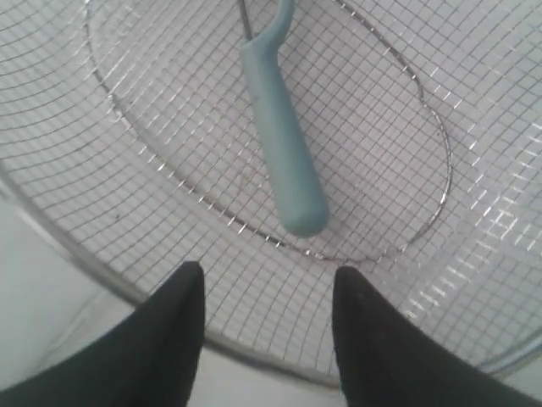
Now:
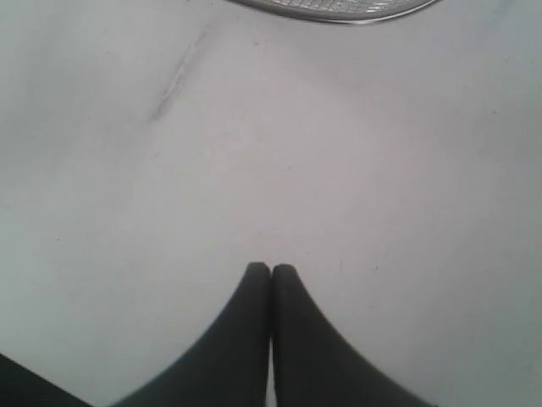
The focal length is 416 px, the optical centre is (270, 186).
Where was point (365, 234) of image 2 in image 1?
out of view
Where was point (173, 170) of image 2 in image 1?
out of view
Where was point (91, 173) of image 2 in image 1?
out of view
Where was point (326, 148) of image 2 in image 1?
out of view
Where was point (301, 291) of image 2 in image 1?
on the gripper
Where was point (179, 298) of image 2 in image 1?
out of view
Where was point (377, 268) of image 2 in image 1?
out of view
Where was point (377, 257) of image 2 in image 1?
out of view
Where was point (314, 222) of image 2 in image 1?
out of view
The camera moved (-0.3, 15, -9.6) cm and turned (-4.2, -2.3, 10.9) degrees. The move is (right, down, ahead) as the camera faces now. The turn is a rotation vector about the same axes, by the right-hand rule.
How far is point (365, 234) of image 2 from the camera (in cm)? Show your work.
Same point in image 1: out of view, so can't triangulate
Estimated depth ≈ 30.5 cm
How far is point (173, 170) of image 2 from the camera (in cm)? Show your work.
Same point in image 1: out of view, so can't triangulate
Estimated depth ≈ 31.4 cm
